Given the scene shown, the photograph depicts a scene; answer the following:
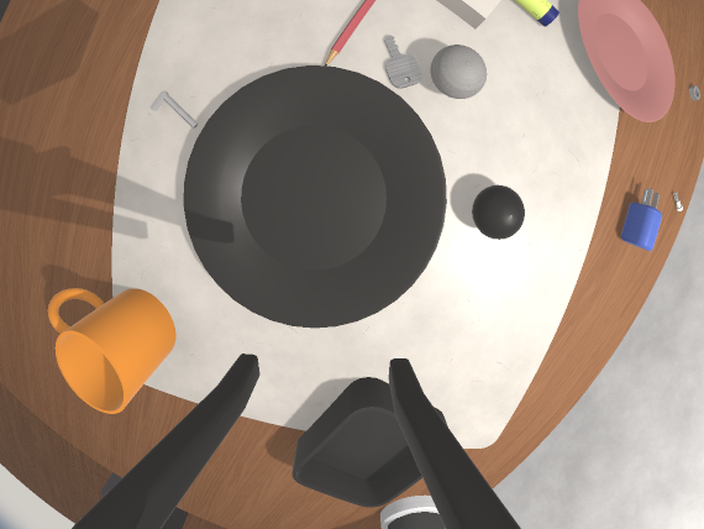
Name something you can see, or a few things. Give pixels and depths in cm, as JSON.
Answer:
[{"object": "hex key", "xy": [176, 108], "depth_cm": 20.7}, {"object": "plate", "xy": [315, 197], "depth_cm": 23.2}, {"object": "tray", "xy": [358, 449], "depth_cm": 30.5}, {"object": "mug", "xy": [122, 339], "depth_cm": 19.5}, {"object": "pencil", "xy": [362, 12], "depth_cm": 19.0}, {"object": "ball", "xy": [498, 211], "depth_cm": 20.3}]

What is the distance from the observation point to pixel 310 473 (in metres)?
0.29

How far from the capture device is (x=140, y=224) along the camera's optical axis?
23.7 centimetres

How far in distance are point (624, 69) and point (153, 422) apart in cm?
62.4

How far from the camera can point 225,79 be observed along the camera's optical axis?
0.681 feet

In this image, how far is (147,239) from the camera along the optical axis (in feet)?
0.79

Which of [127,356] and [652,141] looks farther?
[652,141]

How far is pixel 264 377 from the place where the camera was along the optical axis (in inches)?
11.02

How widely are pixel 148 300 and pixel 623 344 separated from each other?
0.59 metres

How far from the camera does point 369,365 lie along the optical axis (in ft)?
0.91

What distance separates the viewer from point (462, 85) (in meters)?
0.18

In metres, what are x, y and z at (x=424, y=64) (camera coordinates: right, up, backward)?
(0.054, 0.147, -0.208)

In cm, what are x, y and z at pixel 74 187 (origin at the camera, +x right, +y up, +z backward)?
(-26.2, 7.2, -22.6)

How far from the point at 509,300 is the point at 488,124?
0.15m

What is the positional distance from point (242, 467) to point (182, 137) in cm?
35.4

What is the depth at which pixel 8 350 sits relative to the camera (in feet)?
0.92
